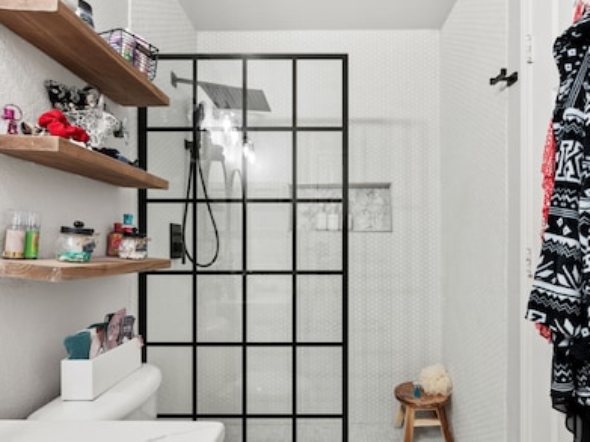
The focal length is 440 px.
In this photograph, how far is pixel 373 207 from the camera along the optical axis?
269 cm

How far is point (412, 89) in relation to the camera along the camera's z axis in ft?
8.99

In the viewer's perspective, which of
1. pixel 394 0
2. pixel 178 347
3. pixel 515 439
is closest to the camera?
pixel 515 439

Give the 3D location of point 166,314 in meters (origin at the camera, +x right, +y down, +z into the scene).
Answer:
(-0.57, 0.42, 1.97)

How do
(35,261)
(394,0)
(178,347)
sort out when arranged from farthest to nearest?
(394,0)
(178,347)
(35,261)

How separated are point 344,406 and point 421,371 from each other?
2.69ft

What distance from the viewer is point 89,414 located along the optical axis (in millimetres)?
1099

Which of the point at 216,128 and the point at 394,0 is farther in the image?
the point at 394,0

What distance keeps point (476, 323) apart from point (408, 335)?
2.09 ft

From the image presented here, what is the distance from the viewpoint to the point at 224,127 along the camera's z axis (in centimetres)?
199

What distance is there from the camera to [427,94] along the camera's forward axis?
2736 millimetres

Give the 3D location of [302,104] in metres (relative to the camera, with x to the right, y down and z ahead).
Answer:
(0.04, -0.52, 2.02)

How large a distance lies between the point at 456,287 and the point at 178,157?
1.61m

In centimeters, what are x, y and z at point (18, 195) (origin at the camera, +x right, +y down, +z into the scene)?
(-69, -6, 114)

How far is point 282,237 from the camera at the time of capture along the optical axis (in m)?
1.97

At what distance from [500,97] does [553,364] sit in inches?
44.5

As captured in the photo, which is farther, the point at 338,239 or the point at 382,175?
the point at 382,175

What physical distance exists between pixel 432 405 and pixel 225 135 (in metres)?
1.75

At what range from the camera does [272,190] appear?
198cm

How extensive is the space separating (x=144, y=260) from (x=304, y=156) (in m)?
0.84

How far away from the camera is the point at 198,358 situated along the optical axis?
1957mm

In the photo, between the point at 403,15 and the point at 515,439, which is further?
the point at 403,15

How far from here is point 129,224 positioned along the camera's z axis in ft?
5.17
